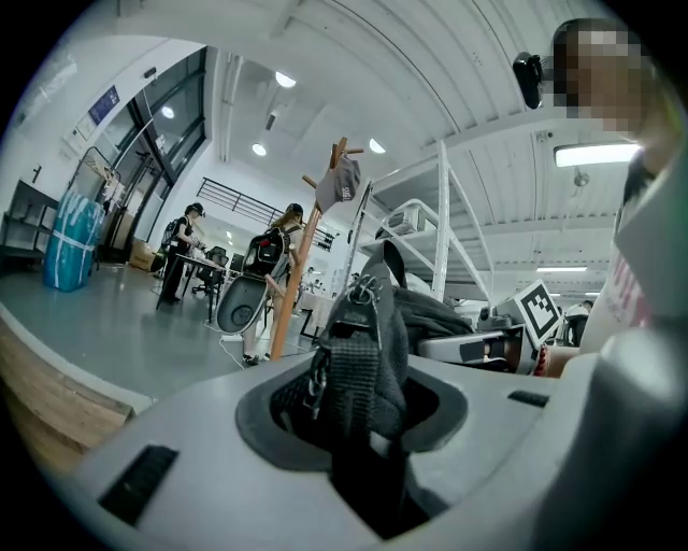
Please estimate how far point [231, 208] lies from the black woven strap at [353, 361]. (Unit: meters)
6.56
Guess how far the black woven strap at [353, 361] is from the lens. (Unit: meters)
0.07
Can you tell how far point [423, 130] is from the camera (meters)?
1.29
